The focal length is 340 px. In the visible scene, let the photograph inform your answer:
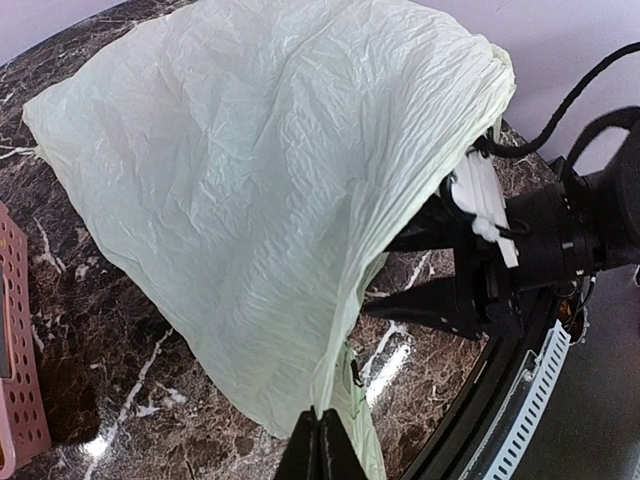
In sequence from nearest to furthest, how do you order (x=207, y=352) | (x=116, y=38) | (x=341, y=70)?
(x=341, y=70) < (x=207, y=352) < (x=116, y=38)

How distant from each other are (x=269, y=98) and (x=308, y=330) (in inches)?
3.39

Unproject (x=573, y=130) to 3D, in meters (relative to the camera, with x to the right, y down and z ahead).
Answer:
(0.482, -0.204, 0.480)

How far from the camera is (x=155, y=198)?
0.476ft

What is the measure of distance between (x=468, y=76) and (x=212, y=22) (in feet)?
0.384

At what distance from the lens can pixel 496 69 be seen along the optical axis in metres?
0.089

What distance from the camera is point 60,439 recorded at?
0.635 ft

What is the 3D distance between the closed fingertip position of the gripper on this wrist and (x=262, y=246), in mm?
63

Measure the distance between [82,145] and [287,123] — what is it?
11.9 cm

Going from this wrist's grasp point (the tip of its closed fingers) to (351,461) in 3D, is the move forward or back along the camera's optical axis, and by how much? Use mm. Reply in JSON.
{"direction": "back", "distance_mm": 29}

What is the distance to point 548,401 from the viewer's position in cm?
31.4

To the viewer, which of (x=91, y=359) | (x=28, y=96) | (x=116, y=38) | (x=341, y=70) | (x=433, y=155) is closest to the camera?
(x=433, y=155)

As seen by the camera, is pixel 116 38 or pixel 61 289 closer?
pixel 61 289

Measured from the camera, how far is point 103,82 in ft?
0.480

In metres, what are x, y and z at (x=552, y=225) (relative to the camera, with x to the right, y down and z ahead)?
(0.128, -0.008, 0.151)

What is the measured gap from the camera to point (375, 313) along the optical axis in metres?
0.219

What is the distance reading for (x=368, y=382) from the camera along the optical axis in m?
0.279

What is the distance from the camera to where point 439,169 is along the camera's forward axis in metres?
0.087

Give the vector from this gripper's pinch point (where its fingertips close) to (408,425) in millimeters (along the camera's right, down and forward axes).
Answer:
(85, 112, 179)

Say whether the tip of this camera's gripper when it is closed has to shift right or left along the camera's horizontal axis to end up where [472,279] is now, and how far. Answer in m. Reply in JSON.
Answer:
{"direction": "right", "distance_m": 0.083}

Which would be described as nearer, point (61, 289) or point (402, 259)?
point (61, 289)

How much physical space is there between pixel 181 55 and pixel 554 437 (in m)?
0.509

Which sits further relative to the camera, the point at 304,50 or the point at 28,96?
the point at 28,96

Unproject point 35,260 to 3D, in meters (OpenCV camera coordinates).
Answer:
(-0.252, 0.017, 0.243)

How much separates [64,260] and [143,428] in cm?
16.0

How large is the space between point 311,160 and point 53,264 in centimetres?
27.2

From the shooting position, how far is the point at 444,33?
9.7cm
